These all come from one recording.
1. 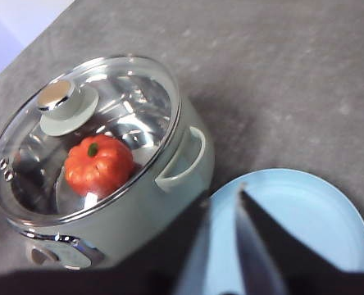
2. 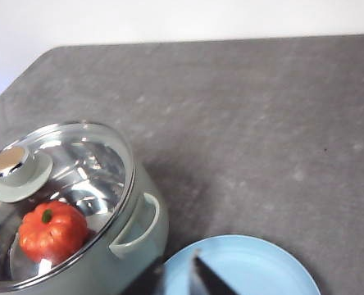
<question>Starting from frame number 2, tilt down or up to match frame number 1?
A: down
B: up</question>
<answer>A: down</answer>
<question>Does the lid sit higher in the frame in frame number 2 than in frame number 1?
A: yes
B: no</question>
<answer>B: no</answer>
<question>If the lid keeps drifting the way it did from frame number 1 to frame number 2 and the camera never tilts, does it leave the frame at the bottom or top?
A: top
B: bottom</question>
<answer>B: bottom</answer>
